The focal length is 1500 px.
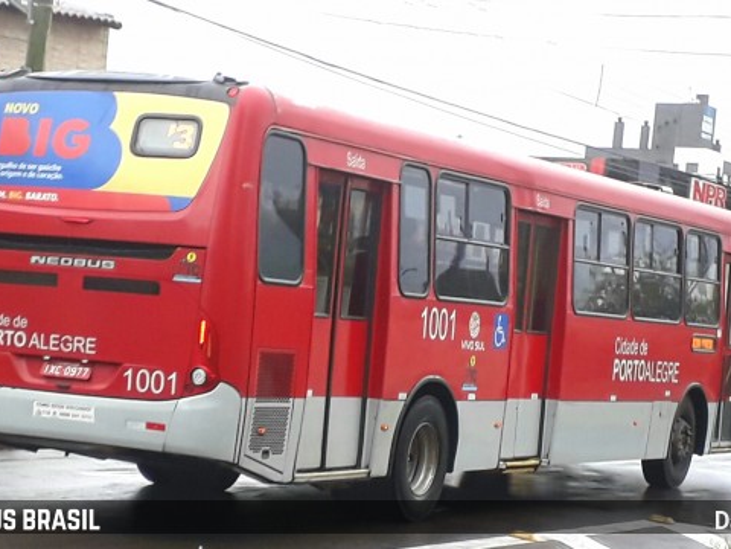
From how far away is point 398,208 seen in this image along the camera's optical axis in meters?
11.9

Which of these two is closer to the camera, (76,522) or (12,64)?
(76,522)

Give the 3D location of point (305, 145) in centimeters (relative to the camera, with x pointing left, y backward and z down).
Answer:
(44, -1091, -94)

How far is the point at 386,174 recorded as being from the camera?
11.8 meters

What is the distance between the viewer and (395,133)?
12002mm

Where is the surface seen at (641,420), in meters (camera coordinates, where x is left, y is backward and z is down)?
(-3.03, -16.43, 1.59)

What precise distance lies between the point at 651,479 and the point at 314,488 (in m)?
4.83

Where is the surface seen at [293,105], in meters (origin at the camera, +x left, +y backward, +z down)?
(0.52, -10.80, -1.22)

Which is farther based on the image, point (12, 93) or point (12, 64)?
point (12, 64)

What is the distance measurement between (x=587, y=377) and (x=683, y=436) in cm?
303

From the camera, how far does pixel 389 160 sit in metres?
11.9

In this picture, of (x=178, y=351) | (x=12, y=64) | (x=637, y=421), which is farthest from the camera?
(x=12, y=64)

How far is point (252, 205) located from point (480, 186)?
3.44 metres

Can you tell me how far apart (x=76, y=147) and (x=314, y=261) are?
6.25 feet

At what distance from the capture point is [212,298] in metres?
10.1

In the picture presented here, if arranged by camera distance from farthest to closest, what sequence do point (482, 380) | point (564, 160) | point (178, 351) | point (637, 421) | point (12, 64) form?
point (564, 160) > point (12, 64) > point (637, 421) > point (482, 380) > point (178, 351)

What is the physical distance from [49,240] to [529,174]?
5.13 m

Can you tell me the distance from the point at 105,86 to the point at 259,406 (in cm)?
255

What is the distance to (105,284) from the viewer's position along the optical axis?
1032 centimetres

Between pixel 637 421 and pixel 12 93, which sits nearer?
pixel 12 93

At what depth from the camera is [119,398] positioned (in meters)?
10.2

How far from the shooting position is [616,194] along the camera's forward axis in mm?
15540

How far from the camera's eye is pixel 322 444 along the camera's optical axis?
1119 centimetres
